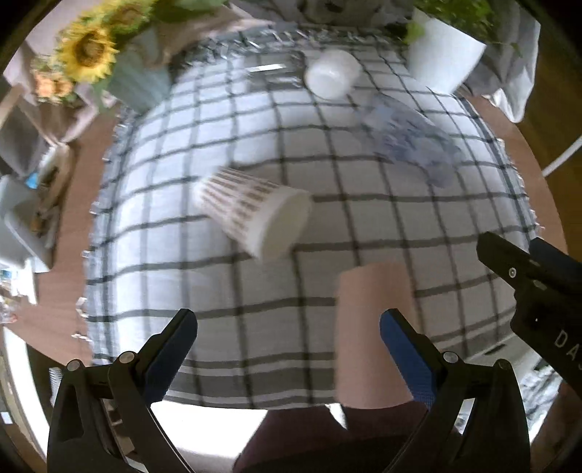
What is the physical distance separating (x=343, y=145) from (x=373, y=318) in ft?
0.66

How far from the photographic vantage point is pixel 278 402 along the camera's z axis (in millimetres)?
181

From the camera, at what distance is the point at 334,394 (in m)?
0.18

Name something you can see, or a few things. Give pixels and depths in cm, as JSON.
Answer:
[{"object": "pink cup", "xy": [371, 328], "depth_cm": 14.5}, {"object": "houndstooth paper cup", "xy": [251, 211], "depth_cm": 16.2}, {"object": "checked tablecloth", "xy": [364, 226], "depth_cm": 21.8}]

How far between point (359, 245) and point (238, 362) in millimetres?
166

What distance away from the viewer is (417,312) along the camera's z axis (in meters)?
0.19

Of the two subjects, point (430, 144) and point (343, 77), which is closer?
point (430, 144)

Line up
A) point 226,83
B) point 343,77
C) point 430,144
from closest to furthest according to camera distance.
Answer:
point 430,144 → point 343,77 → point 226,83

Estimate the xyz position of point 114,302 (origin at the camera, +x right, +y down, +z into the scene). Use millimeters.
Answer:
(-223, 72, 216)

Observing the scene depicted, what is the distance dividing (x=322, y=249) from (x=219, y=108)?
26.3 cm

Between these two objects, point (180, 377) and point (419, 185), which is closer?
point (180, 377)

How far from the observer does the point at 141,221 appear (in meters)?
0.24

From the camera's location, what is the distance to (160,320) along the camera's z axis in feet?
0.68

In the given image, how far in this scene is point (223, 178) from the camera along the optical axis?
0.18 m

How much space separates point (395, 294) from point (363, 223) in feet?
0.29

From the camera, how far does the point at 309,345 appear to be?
0.635 feet

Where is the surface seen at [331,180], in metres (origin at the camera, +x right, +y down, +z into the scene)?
(0.047, -0.073, 0.234)

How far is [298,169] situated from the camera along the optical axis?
240 mm
